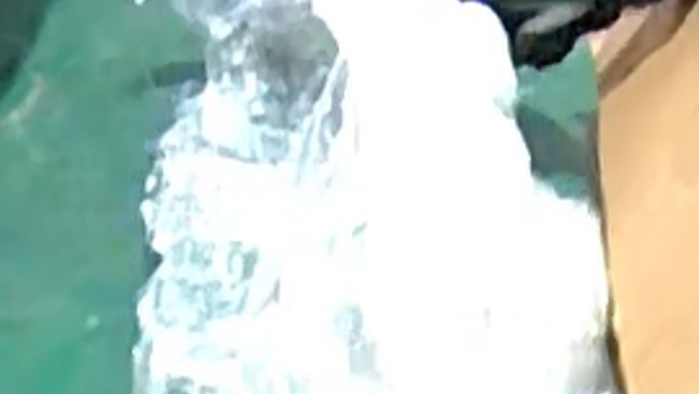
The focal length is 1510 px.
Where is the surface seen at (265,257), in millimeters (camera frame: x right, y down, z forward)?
(-70, 50, 1250)

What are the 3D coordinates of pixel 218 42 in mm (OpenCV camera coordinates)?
(-127, -149, 1462)

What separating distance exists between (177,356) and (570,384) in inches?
12.09

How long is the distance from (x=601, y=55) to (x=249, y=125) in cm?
33.4

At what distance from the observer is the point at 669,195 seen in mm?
1136

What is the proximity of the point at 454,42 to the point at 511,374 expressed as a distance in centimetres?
31.2

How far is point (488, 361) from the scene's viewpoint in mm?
1082

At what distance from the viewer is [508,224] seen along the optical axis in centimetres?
112.4

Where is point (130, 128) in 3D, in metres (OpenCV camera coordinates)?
(-0.211, -0.066, 1.457)

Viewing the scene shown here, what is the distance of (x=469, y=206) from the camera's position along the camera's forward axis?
3.776 ft

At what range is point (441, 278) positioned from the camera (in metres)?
1.11

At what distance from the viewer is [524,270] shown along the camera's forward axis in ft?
3.57

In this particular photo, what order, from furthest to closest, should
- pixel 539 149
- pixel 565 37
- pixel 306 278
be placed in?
pixel 539 149 → pixel 565 37 → pixel 306 278

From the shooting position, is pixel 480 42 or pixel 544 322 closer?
pixel 544 322

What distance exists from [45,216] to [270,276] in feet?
0.78

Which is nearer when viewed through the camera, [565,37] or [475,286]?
[475,286]

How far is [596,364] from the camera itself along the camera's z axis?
1.06 m

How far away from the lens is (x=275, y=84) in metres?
1.42

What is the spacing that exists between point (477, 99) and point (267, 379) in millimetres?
318

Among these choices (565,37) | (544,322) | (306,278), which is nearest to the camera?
(544,322)

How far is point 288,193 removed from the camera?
4.094ft

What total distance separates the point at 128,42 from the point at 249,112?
0.483ft

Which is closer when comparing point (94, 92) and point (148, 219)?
point (148, 219)
